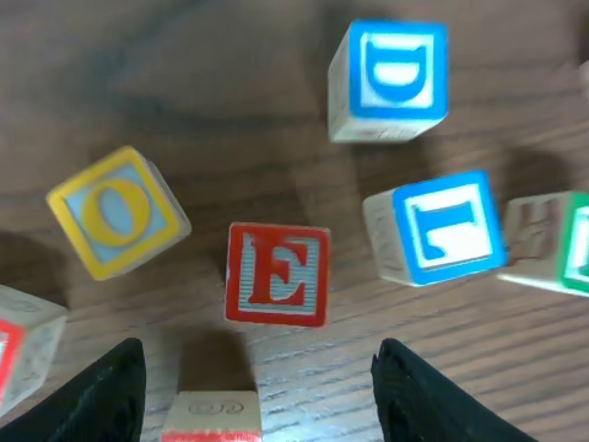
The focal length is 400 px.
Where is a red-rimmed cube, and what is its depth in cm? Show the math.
Position in the image: (211, 418)
Edges: (167, 416), (260, 416)
Apparent size = 260 - 167 = 93 px
Real size ≈ 2.9 cm
Depth = focal length * real size / apparent size = 400 * 2.9 / 93 = 12.5 cm
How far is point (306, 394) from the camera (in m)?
0.144
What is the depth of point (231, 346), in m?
0.144
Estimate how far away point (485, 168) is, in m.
0.150
